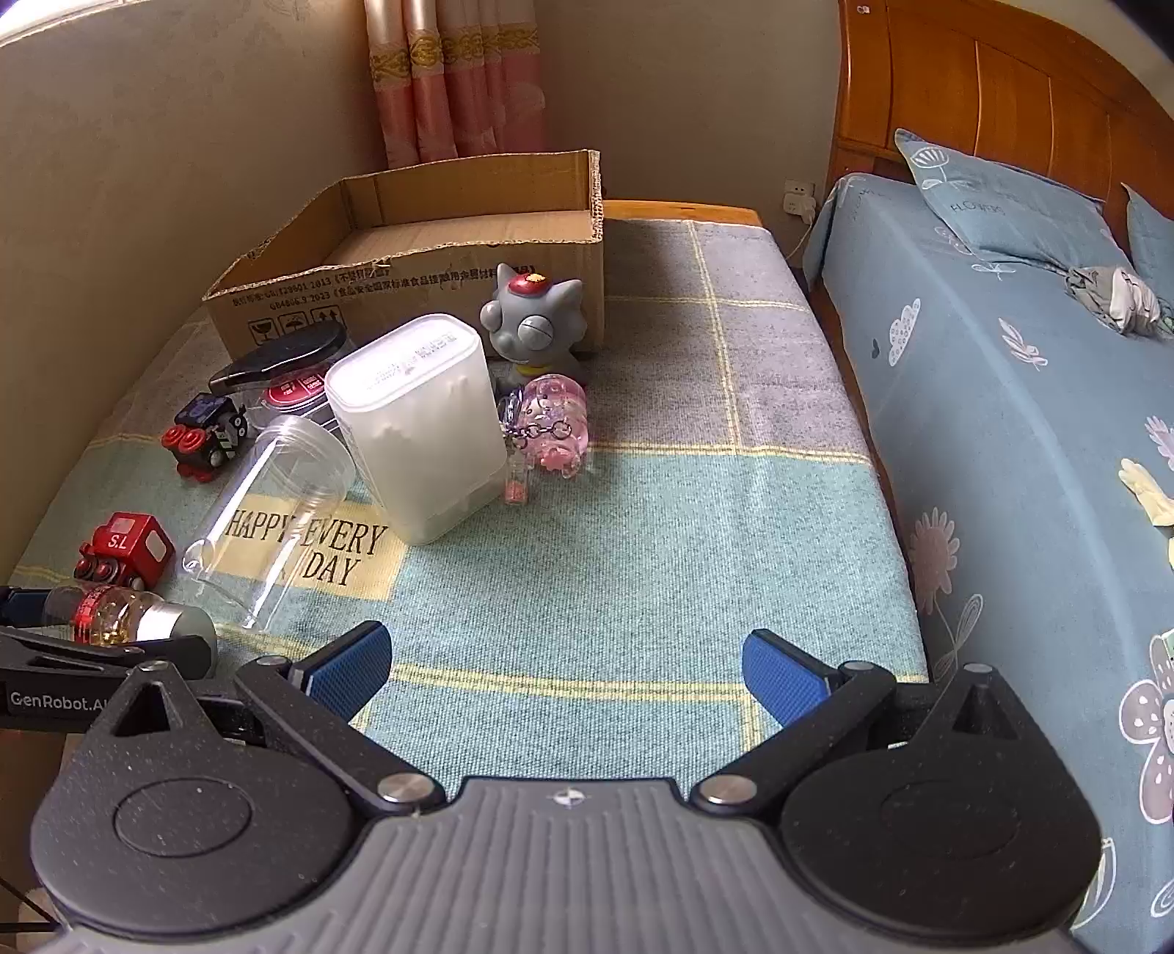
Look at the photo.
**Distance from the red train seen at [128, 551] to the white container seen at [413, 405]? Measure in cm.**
18.1 cm

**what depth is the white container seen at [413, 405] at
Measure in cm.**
19.8 cm

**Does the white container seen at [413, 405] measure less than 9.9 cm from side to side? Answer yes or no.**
Yes

